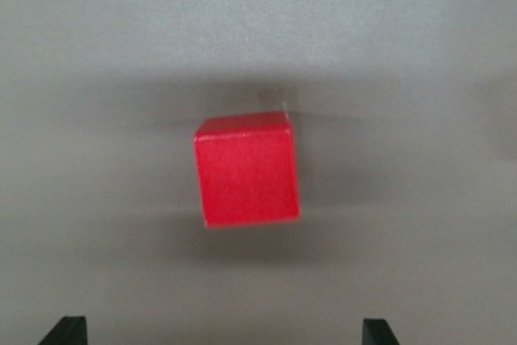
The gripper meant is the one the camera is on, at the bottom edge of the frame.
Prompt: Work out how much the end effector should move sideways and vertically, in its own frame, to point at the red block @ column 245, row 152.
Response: 0.5cm right / 5.6cm up

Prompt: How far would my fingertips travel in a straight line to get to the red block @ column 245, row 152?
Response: 9.4cm

